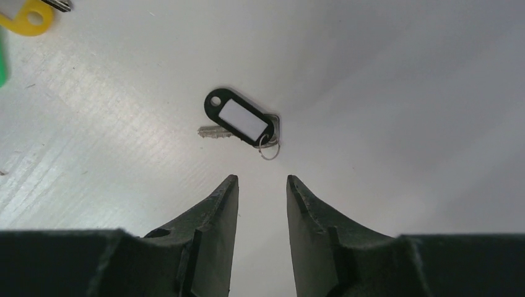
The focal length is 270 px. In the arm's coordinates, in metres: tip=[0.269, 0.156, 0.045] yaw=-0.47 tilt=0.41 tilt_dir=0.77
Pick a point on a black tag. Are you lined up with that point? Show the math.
Black tag: at (240, 121)
Where the gripper would land: (254, 148)
Error right in the picture ~ -0.008 m
Error up in the picture ~ 0.021 m
Picture right, in the arm's axes = (cos(yaw), sin(yaw)) = (cos(-0.47), sin(-0.47)) = (0.892, -0.453)
Picture up, in the arm's axes = (-sin(yaw), cos(yaw)) = (0.453, 0.892)
Move = error right * picture right + error up * picture up = -0.008 * (0.892, -0.453) + 0.021 * (0.453, 0.892) = (0.002, 0.022) m
New position = tip + move = (0.269, 0.156) + (0.002, 0.022) = (0.271, 0.178) m
Length of the move = sqrt(0.002**2 + 0.022**2) = 0.022 m
Lined up (within 0.02 m)? 0.022 >= 0.02, so no
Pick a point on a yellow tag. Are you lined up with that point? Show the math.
Yellow tag: at (25, 15)
Where the gripper would land: (254, 148)
Error right in the picture ~ -0.108 m
Error up in the picture ~ 0.082 m
Picture right, in the arm's axes = (cos(yaw), sin(yaw)) = (cos(-0.47), sin(-0.47)) = (0.892, -0.453)
Picture up, in the arm's axes = (-sin(yaw), cos(yaw)) = (0.453, 0.892)
Move = error right * picture right + error up * picture up = -0.108 * (0.892, -0.453) + 0.082 * (0.453, 0.892) = (-0.059, 0.122) m
New position = tip + move = (0.269, 0.156) + (-0.059, 0.122) = (0.210, 0.278) m
Length of the move = sqrt((-0.059)**2 + 0.122**2) = 0.136 m
Lined up (within 0.02 m)? 0.136 >= 0.02, so no
